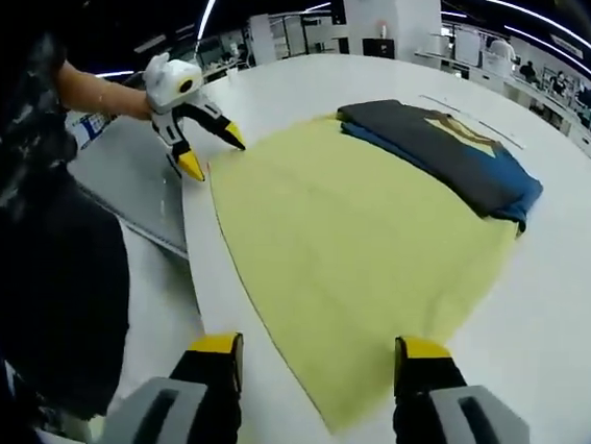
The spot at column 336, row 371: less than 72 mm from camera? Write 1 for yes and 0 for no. 0
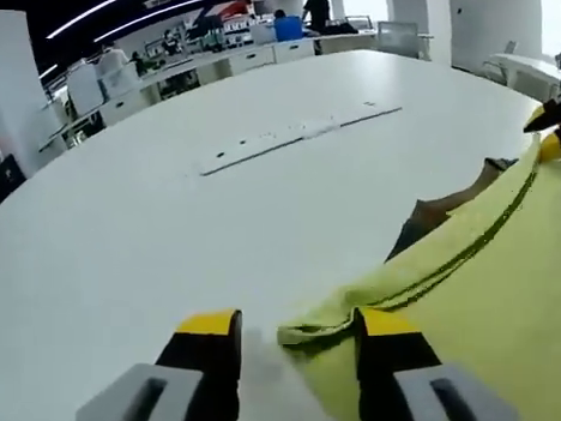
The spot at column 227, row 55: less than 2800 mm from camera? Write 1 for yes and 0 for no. 1
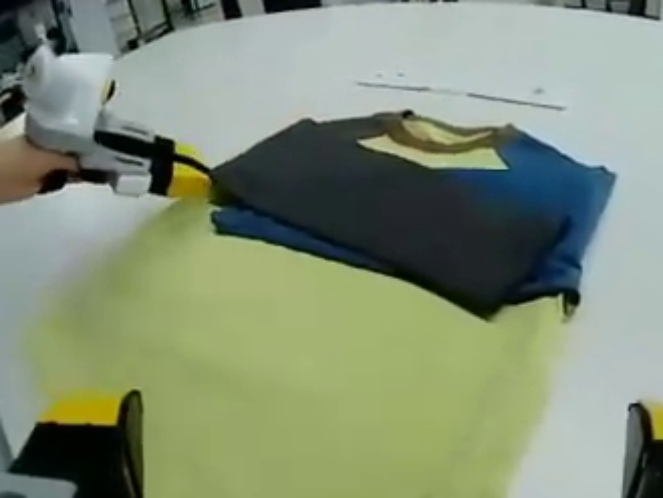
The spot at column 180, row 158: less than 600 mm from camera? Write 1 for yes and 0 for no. 1
